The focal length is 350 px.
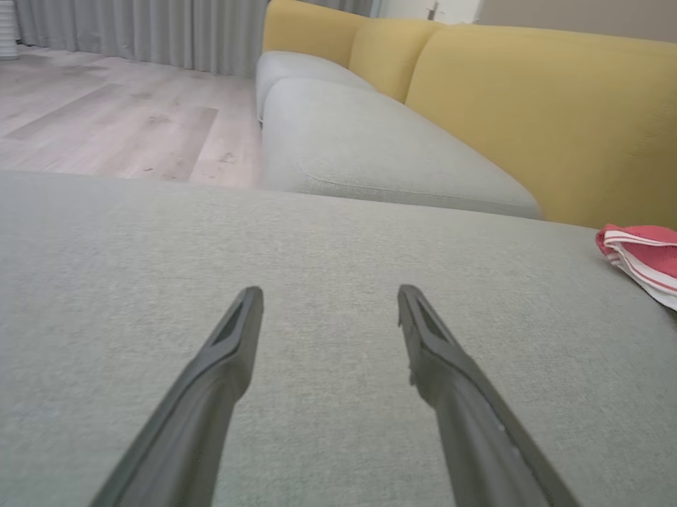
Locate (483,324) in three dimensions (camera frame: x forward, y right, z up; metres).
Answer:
(0.266, 0.112, -0.056)

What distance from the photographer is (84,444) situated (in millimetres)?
146

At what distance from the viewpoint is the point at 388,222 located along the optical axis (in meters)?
0.392

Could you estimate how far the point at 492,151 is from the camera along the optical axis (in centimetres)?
97.6

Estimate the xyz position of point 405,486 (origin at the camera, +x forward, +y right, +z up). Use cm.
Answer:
(16.3, 3.3, -11.5)

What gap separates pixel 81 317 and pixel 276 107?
3.422ft

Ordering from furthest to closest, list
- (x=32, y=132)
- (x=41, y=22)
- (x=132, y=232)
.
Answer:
1. (x=41, y=22)
2. (x=32, y=132)
3. (x=132, y=232)

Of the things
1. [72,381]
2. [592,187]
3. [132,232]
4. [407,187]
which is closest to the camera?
[72,381]

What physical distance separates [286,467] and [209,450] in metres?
0.115

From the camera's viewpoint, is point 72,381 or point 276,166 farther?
point 276,166

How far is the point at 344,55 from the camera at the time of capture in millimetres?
2548

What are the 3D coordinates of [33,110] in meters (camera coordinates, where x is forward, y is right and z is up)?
(1.526, -1.419, 0.669)

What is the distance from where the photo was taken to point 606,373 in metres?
0.252

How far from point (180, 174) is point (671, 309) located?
4.493ft

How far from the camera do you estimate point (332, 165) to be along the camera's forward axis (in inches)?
24.81

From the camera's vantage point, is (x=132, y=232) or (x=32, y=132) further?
(x=32, y=132)

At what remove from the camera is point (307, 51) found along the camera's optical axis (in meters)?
2.522

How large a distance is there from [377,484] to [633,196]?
782 mm

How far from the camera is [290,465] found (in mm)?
159

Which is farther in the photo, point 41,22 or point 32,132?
point 41,22

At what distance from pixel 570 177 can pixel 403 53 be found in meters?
1.187

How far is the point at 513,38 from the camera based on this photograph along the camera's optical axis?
3.233 feet

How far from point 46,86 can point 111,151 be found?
1135 mm
